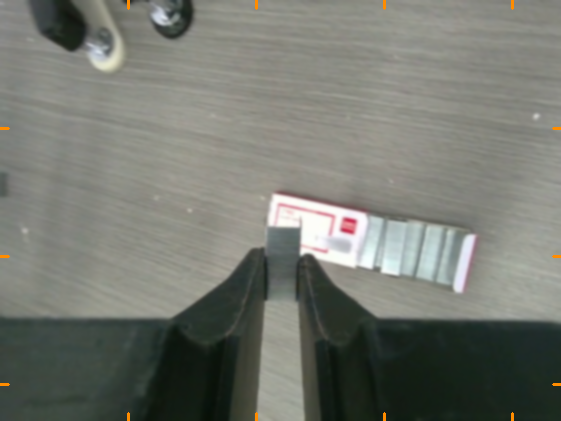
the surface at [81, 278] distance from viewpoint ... 35.0 centimeters.
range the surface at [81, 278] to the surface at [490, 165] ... 35.3 centimeters.
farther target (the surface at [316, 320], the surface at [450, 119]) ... The surface at [450, 119].
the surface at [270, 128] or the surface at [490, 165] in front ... The surface at [490, 165].
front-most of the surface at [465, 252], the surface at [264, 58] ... The surface at [465, 252].
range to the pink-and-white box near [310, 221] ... 25.6 centimeters.
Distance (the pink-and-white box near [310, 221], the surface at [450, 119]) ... 11.1 centimeters.
